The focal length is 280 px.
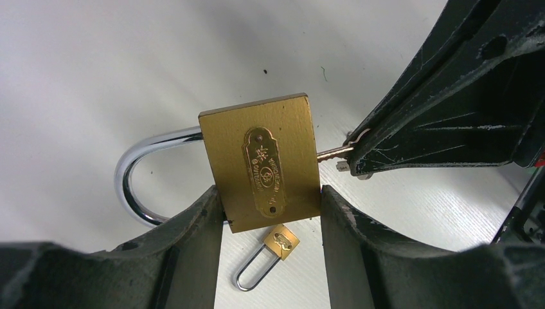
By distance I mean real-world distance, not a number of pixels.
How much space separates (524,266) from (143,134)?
269 millimetres

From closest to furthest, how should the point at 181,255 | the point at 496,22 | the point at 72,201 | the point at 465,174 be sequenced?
1. the point at 181,255
2. the point at 496,22
3. the point at 72,201
4. the point at 465,174

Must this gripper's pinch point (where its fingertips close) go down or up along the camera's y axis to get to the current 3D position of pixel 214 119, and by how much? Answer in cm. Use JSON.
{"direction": "up", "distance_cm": 3.4}

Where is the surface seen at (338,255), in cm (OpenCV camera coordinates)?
(2.3, 3.8, 10.6)

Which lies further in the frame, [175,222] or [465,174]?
[465,174]

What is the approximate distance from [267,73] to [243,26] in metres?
0.053

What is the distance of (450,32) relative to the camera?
124mm

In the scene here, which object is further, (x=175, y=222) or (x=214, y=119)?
(x=214, y=119)

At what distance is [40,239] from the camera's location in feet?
0.750

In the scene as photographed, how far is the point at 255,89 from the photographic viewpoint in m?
0.282

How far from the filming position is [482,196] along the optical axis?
1.169 ft

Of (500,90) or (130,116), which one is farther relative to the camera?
(130,116)

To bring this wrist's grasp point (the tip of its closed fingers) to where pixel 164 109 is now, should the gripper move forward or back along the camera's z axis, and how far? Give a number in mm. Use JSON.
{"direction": "forward", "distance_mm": 109}

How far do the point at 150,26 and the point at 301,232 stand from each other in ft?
0.814

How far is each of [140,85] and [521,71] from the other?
0.269 metres

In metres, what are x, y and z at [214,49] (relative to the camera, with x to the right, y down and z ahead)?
(-0.062, -0.104, 0.273)

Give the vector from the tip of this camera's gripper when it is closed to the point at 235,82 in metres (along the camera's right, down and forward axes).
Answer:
(-0.039, -0.091, 0.128)

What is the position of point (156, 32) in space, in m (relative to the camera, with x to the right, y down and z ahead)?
(-0.113, -0.115, 0.260)

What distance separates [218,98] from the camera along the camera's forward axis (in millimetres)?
272

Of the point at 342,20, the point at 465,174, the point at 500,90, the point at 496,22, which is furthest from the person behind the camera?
the point at 465,174

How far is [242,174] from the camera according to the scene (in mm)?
132

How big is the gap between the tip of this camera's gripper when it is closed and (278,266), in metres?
0.161

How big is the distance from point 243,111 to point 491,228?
1.287ft

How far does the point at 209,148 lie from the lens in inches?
4.95

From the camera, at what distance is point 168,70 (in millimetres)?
261

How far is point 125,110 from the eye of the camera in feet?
0.819

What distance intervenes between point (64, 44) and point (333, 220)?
27.3 centimetres
